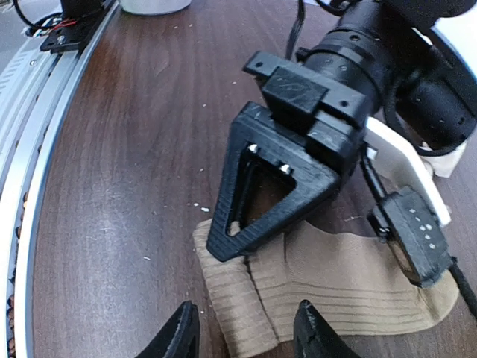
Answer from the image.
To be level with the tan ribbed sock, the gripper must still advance 5.9 centimetres.
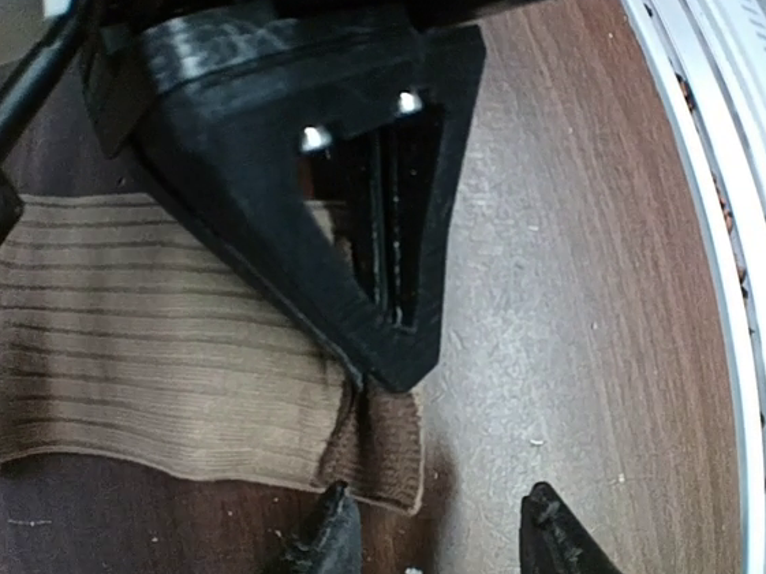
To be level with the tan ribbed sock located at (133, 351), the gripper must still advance 2.3 centimetres.
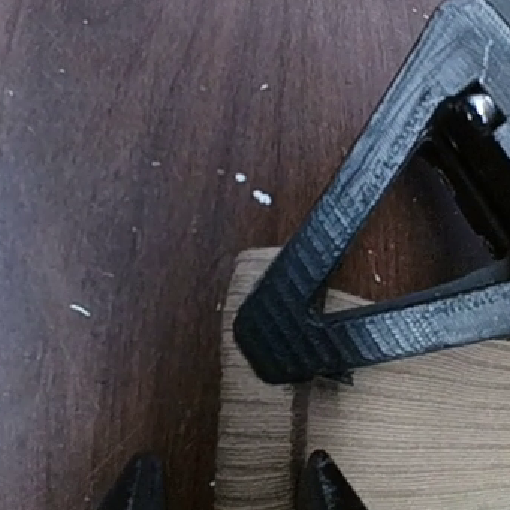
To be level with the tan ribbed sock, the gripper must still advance 1.8 centimetres.
